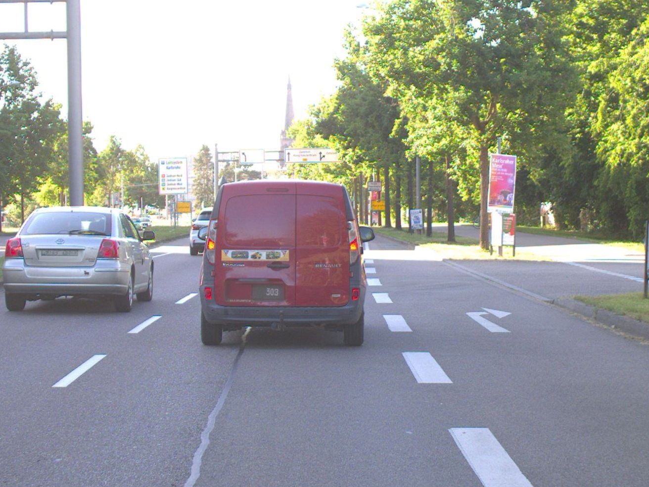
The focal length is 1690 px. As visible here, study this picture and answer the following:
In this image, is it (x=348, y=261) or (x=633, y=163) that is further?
(x=633, y=163)

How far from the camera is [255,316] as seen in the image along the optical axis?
56.0ft

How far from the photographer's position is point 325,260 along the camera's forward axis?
17.1 m

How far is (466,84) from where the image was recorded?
155 feet

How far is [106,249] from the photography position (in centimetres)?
2223

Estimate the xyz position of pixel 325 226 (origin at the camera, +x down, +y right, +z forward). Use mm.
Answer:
(-172, 8, 17121)

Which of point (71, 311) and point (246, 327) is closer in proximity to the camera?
point (246, 327)

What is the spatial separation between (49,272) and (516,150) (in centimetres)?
2619

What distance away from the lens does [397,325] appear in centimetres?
2144

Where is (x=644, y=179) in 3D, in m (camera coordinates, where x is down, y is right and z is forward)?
(-2.28, 11.45, 60.70)

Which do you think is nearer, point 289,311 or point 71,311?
point 289,311

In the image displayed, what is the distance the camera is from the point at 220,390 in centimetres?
1409

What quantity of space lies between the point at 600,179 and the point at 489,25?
1899cm

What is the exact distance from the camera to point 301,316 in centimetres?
1699

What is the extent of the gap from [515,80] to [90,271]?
1035 inches

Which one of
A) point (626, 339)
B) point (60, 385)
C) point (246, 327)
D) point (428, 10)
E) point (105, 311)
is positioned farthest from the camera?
point (428, 10)

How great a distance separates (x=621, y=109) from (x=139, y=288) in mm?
41473

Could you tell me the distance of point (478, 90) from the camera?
46.6 m

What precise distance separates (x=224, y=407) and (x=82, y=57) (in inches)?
1374

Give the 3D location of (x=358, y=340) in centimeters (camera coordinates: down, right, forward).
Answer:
(99, 35, 1748)

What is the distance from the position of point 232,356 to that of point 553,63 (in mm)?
31812

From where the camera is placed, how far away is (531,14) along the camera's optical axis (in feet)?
157

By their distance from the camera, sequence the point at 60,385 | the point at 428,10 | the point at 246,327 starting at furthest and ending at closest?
the point at 428,10 > the point at 246,327 > the point at 60,385
